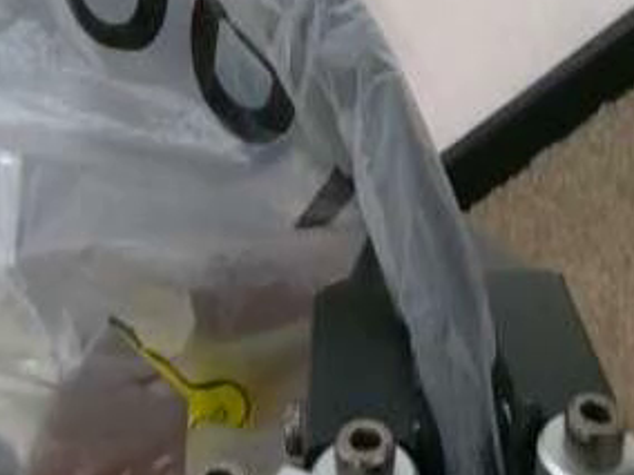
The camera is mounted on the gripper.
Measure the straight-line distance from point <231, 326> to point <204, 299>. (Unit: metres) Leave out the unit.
0.007
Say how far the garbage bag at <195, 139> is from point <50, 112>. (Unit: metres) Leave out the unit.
0.029
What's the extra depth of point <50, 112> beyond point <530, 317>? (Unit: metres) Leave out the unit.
0.036
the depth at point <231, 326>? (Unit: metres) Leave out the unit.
0.154
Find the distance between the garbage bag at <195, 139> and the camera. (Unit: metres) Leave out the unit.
0.140
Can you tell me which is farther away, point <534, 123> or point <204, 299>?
point <534, 123>
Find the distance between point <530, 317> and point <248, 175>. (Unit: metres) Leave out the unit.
0.058
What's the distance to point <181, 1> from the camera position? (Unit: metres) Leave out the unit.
0.131
